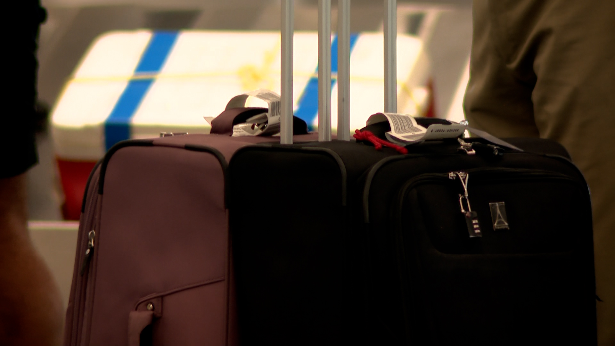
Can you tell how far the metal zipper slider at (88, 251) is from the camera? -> ~1.29 meters
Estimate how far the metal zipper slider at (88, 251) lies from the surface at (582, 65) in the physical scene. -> ~0.88 meters
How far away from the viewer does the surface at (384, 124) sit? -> ~1.24 meters
